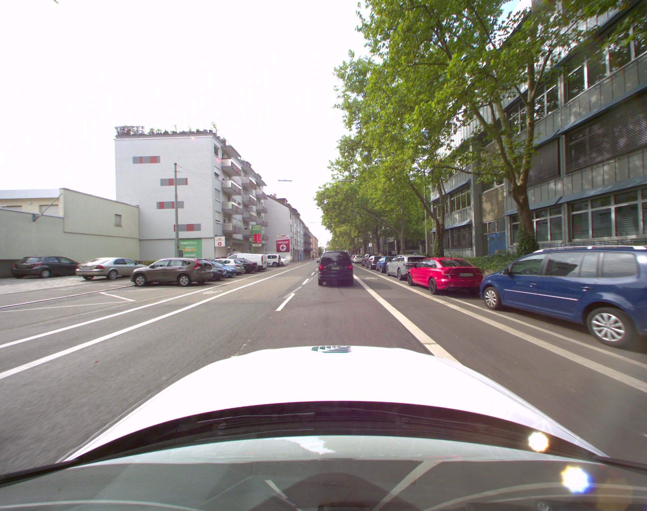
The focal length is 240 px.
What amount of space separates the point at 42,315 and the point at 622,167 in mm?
22730

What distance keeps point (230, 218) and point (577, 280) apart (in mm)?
36071

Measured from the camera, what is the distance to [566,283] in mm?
4690

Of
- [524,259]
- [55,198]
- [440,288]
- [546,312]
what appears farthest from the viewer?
[55,198]

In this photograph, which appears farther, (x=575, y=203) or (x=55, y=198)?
(x=55, y=198)

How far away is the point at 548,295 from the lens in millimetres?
5018

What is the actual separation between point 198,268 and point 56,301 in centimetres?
550

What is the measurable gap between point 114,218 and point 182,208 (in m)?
6.62

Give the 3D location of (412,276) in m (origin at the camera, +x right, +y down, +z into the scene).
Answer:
(4.06, 1.06, 11.56)

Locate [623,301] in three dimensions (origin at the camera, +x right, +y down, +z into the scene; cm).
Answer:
(464, 74, 380)

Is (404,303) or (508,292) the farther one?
(404,303)

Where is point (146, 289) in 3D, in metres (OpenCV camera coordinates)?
(-9.47, 1.82, 12.62)

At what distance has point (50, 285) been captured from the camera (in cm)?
1338

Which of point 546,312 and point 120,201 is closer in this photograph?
point 546,312

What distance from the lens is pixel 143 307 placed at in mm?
8125

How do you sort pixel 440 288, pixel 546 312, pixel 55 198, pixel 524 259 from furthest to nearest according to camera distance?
pixel 55 198 > pixel 440 288 > pixel 524 259 > pixel 546 312

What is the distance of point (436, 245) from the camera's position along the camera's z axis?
2174 cm

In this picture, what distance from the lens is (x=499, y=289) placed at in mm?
6393

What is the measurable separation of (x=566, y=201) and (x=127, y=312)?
2022cm

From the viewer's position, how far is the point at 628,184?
10.4 meters

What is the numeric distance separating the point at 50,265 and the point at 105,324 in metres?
17.4

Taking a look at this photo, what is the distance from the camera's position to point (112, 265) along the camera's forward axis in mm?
16235

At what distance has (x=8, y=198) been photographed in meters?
22.1
